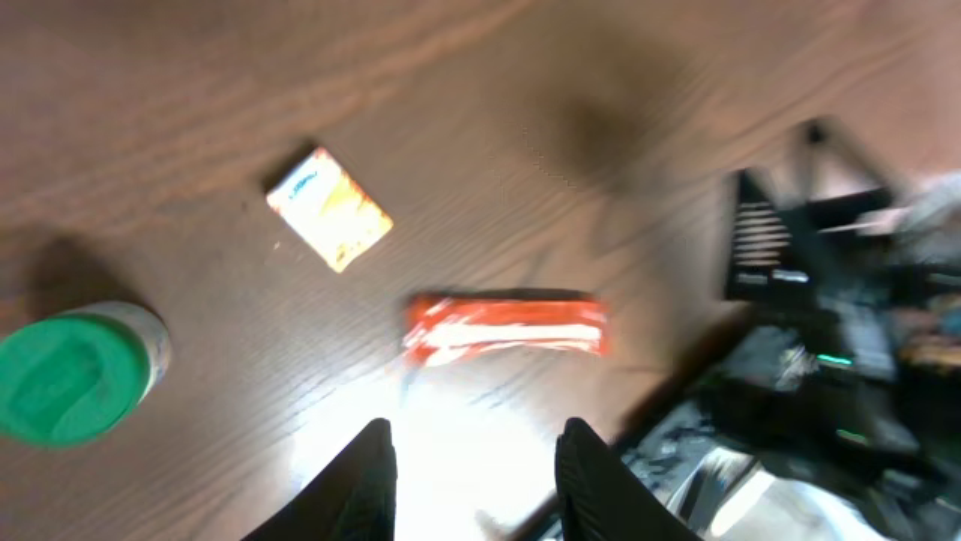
Operator: If a vertical line through the gripper splits the frame and I delete the piece lacking the round green lid at column 75, row 367, is it the right or left piece that gets deleted?
Robot: right
Operator: If the round green lid at column 75, row 367 tows the red-brown snack wrapper at column 458, row 328 behind it, which way is the pair heading in the image, right or left?
Robot: left
Operator: Assuming the round green lid at column 75, row 367 and the red-brown snack wrapper at column 458, row 328 were identical in real size, which would cover fewer pixels, the round green lid at column 75, row 367 or the red-brown snack wrapper at column 458, row 328?
Robot: the red-brown snack wrapper
Operator: Pulled directly away from the camera, would the red-brown snack wrapper at column 458, row 328 lead the way ahead of the round green lid at column 75, row 367?
Robot: yes
